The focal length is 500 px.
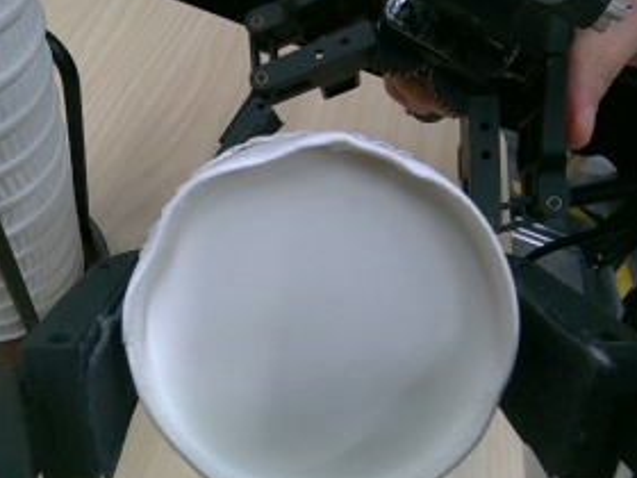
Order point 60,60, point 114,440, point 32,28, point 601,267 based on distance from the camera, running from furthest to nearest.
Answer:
point 601,267 > point 60,60 > point 32,28 > point 114,440

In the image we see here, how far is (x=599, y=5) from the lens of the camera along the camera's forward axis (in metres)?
0.149

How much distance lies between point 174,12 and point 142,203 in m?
0.217

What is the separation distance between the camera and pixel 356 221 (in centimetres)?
7.6

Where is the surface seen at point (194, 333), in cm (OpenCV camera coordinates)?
(-2.0, 1.5, 7.7)

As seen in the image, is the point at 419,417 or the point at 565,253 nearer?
the point at 419,417

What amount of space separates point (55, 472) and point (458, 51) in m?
0.170

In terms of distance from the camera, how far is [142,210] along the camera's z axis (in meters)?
0.291

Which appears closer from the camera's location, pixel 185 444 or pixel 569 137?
pixel 185 444

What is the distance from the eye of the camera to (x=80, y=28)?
37.1cm

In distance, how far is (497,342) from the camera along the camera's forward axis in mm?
80

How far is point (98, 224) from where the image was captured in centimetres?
27.6

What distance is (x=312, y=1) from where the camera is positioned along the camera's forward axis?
0.186 metres

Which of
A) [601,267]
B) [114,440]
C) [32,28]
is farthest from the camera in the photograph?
[601,267]

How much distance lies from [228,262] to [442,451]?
4.6 cm

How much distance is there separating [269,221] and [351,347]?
0.078ft

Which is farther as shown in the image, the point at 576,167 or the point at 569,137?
the point at 576,167

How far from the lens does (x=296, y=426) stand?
0.080 metres

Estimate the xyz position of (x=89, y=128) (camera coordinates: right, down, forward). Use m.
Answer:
(-0.153, -0.074, 0.316)

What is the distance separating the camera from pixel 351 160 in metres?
0.074

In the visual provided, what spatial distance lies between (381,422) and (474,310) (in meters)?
0.023

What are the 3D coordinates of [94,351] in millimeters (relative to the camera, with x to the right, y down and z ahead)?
(-33, 16, 68)

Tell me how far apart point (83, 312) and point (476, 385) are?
2.48 inches
